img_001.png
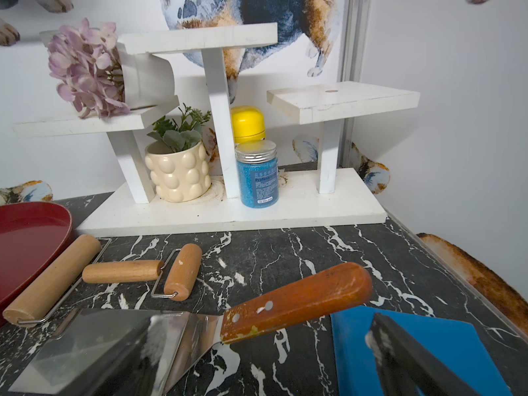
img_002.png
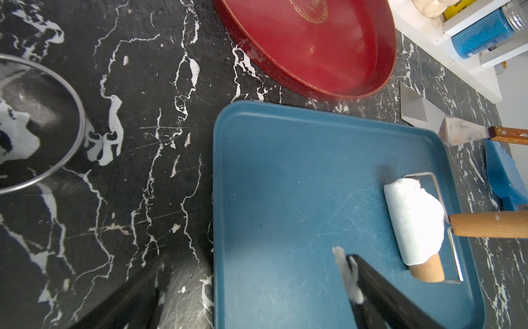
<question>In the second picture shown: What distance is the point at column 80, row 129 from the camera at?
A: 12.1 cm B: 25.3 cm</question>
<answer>A</answer>
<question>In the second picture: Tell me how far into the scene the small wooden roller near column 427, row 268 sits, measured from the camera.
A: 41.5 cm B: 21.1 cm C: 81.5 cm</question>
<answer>B</answer>
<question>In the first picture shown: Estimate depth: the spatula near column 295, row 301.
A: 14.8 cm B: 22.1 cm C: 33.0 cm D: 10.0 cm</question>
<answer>A</answer>
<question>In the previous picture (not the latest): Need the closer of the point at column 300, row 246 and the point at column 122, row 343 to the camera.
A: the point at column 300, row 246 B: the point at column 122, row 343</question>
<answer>B</answer>
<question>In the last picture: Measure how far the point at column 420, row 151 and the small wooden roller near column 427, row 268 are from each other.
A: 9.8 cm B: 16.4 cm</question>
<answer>B</answer>
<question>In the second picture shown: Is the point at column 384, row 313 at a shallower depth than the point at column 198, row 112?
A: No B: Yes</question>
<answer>B</answer>
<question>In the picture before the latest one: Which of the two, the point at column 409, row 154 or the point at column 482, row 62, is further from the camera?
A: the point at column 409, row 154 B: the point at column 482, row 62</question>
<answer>A</answer>
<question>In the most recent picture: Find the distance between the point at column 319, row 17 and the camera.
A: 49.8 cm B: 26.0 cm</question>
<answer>B</answer>
